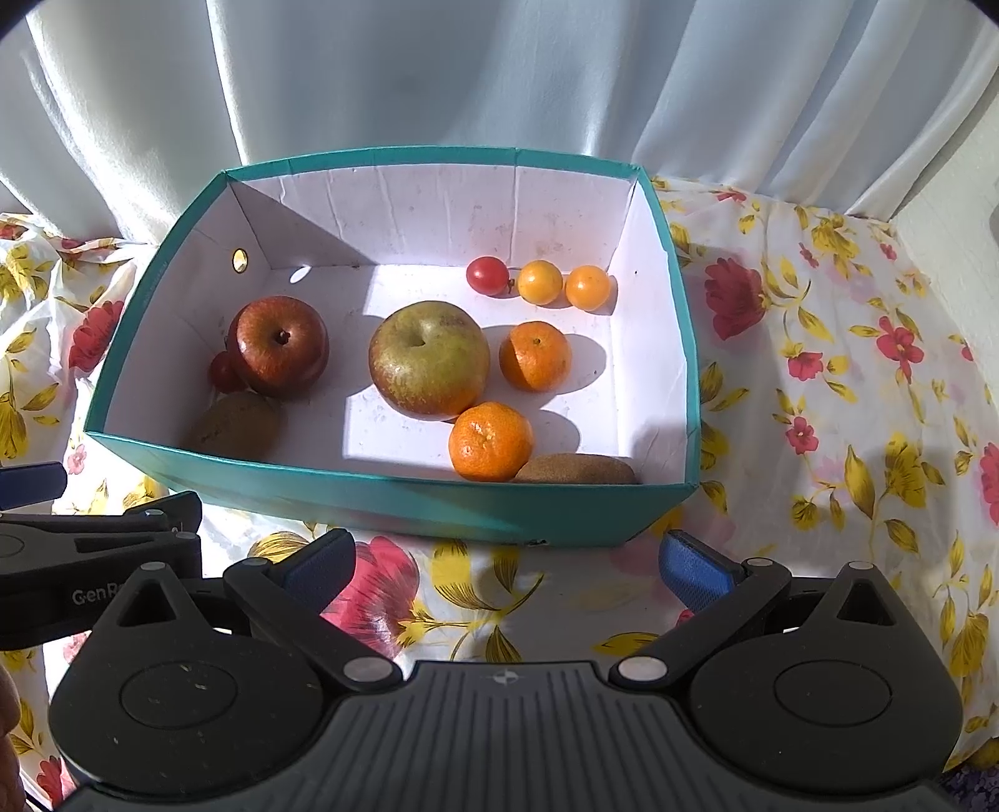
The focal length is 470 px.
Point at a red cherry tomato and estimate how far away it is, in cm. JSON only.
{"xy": [487, 275], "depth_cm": 31.3}
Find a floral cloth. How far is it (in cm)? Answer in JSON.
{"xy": [851, 424], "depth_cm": 29.4}
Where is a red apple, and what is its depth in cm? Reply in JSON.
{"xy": [279, 342], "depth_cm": 25.5}
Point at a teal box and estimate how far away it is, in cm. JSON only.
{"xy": [362, 235], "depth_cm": 31.2}
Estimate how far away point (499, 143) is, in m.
0.353
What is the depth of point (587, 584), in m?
0.246
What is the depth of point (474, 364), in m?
0.248
